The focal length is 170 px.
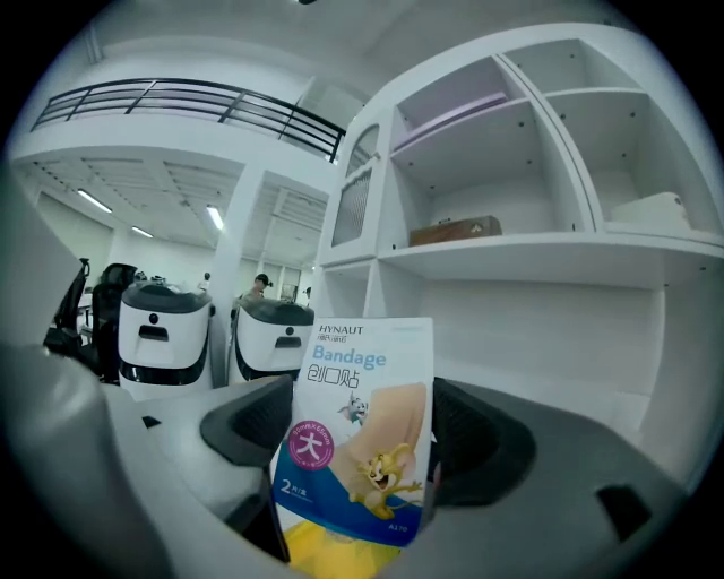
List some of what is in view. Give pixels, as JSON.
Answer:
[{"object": "package", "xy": [362, 435]}]

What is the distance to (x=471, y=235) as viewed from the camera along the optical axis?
0.960 ft

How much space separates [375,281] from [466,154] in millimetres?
437

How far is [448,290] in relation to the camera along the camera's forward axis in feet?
1.73

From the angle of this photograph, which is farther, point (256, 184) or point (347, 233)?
point (256, 184)

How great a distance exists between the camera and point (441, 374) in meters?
0.49

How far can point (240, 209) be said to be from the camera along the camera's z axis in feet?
4.40

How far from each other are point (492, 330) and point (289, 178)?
2.17 m

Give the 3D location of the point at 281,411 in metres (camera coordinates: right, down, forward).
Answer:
(-0.043, 0.064, 0.072)

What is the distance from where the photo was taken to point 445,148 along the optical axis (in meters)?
0.35

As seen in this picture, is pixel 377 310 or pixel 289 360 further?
pixel 289 360

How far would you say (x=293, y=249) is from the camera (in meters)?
4.22

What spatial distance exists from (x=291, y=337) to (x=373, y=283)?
0.81 meters

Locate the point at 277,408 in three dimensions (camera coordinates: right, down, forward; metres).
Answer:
(-0.044, 0.061, 0.070)

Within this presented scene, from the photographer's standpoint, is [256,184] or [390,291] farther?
[256,184]

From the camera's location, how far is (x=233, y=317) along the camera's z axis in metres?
1.12

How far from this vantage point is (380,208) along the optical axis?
411 millimetres

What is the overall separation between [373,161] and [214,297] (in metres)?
1.61
